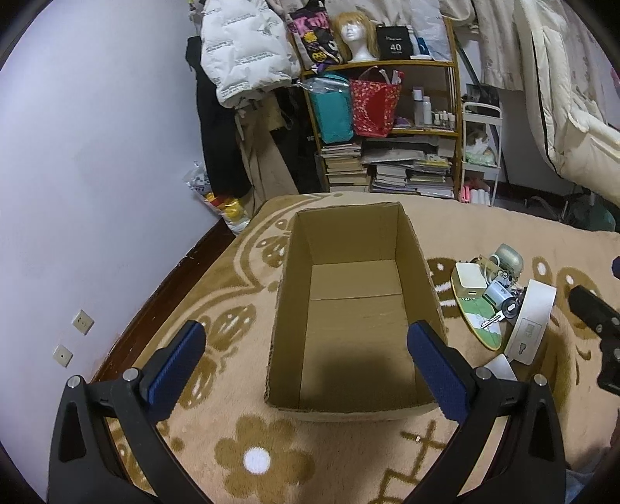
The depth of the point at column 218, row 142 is 36.9 inches.
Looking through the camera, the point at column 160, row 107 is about 33.1 inches away.
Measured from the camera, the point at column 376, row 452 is 7.2 inches away.
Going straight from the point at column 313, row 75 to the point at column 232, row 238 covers 40.5 inches.
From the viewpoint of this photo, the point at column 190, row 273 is 47.2 inches away.
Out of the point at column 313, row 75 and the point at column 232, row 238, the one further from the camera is the point at column 232, row 238.
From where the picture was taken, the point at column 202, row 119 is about 35.0 inches away.
